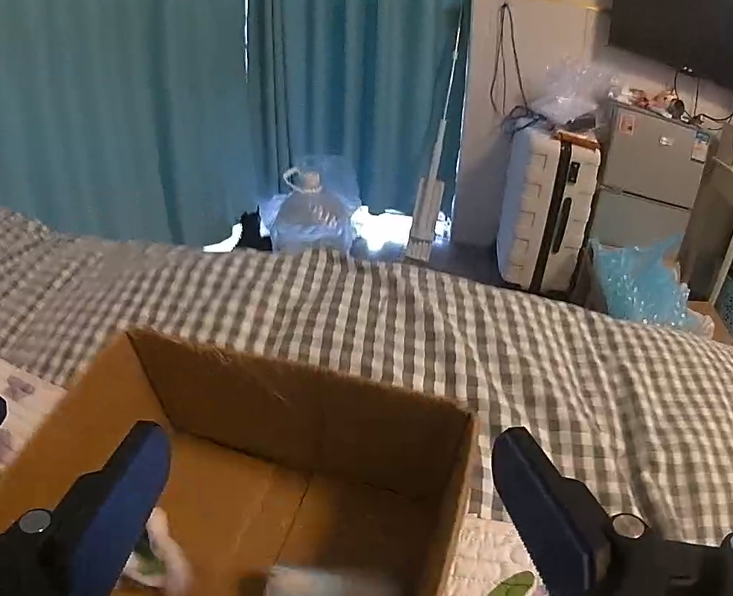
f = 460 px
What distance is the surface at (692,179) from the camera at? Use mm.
1280 millimetres.

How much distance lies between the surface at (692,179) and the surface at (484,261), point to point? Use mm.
Roughly 948 millimetres in a straight line.

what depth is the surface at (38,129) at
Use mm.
Estimated at 865 millimetres.

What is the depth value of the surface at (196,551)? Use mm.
Estimated at 245 millimetres.

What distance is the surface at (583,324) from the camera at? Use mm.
About 470 millimetres.

